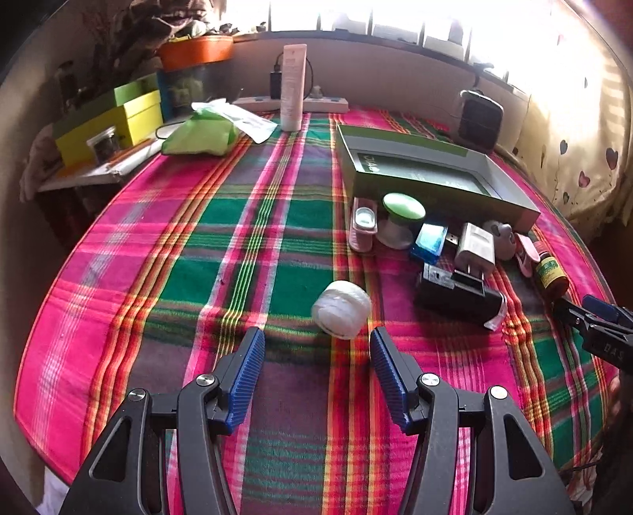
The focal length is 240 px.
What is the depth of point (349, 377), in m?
0.115
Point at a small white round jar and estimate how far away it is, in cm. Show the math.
Pixel: (342, 313)
Edge pixels: (326, 332), (359, 286)
Size in the image = sqrt((359 - 326)^2 + (332 - 286)^2) = 57 px
Real size: about 2.7 cm
Distance from the camera = focal length * real size / size in the image = 240 * 2.7 / 57 = 11.4 cm
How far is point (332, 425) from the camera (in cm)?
9.8
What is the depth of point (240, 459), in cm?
8.3
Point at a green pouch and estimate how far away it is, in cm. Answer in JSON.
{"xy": [201, 132], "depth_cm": 24.2}
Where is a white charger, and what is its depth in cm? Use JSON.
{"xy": [477, 247], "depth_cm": 15.9}
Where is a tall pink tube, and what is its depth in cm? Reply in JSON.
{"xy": [292, 87], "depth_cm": 28.5}
